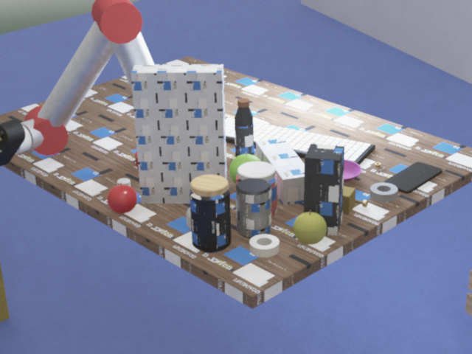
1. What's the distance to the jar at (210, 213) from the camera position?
about 1.74 metres
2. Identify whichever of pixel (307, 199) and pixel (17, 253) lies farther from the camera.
pixel (17, 253)
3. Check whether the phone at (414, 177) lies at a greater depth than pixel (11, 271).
no
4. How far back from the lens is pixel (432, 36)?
about 5.53 metres
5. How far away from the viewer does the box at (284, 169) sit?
about 1.98 metres
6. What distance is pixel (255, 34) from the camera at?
about 6.29 metres
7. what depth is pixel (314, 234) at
about 1.77 metres
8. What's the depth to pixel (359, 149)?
about 2.19 metres
